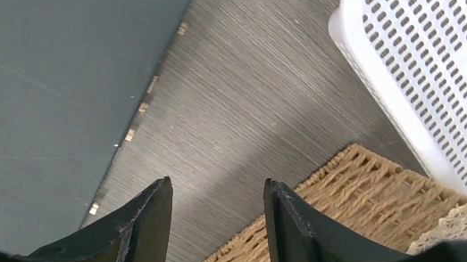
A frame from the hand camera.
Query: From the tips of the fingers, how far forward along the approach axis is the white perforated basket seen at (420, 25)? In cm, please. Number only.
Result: 21.0
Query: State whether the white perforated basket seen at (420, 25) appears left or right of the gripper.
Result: right
